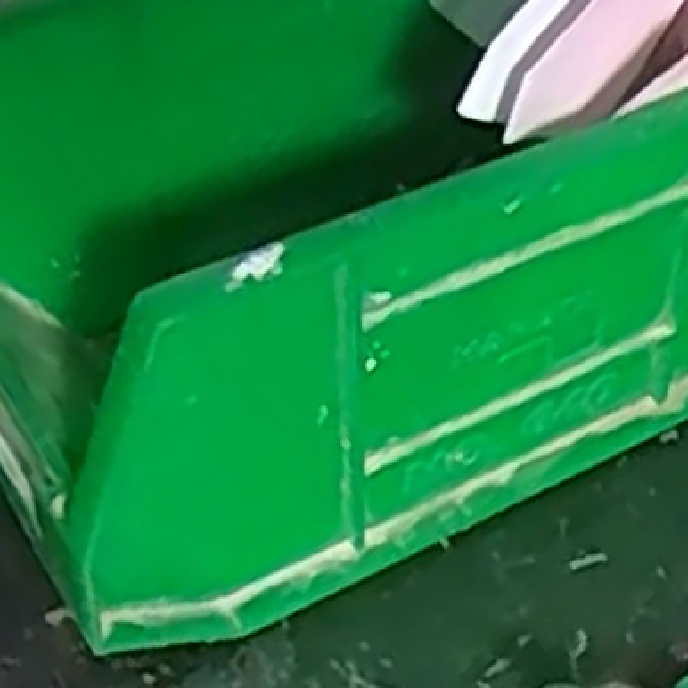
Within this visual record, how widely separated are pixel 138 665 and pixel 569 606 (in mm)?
85

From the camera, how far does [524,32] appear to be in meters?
0.25

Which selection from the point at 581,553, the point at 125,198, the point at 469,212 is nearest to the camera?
the point at 469,212

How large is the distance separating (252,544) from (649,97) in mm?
110

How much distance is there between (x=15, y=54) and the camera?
0.28m

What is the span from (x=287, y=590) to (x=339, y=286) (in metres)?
0.07

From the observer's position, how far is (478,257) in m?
0.25

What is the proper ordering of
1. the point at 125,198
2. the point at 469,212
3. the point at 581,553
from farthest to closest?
the point at 125,198 > the point at 581,553 > the point at 469,212

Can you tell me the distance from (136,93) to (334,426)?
90 millimetres

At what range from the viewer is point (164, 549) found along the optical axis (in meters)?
0.26

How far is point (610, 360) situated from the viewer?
295mm

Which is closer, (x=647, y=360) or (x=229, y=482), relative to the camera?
(x=229, y=482)

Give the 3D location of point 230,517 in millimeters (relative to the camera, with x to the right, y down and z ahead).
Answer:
(-21, 32, 263)

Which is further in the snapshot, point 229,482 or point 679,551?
point 679,551

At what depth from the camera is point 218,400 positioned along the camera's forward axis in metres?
0.24

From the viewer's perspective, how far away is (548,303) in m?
0.27

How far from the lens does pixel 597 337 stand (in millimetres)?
287

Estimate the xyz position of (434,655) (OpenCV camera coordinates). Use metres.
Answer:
(0.018, 0.061, 0.277)

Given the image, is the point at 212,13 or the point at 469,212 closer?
the point at 469,212

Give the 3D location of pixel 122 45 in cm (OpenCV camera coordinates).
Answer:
(-4.5, -6.0, 29.7)

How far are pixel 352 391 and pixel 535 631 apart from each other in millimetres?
64

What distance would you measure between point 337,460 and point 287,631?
37 mm

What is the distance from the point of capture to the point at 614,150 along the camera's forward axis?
253mm
